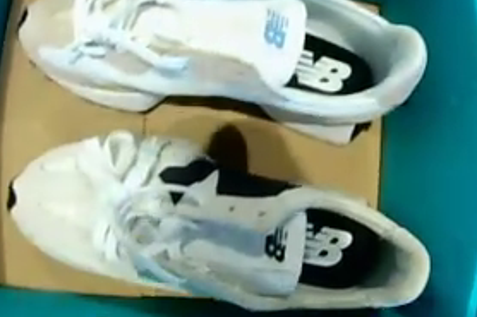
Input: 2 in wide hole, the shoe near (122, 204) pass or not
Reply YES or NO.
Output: NO.
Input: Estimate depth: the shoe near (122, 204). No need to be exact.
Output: 8 in.
